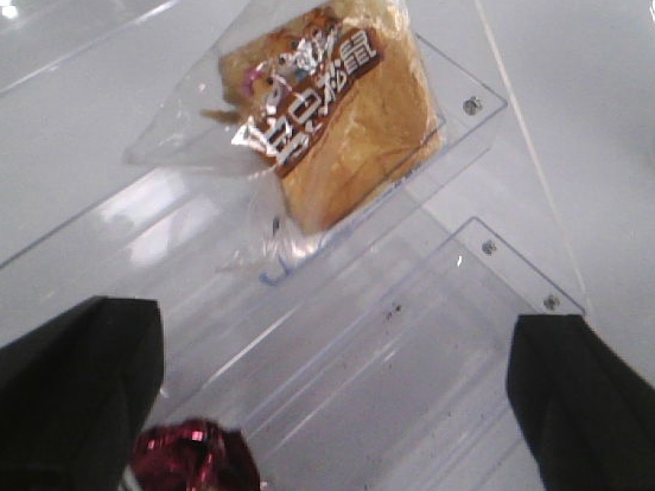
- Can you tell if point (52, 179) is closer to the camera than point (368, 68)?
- no
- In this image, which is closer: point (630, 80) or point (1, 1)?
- point (630, 80)
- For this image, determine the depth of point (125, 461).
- 0.090 m
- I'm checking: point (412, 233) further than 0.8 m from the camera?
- no
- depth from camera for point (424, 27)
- 0.459 m
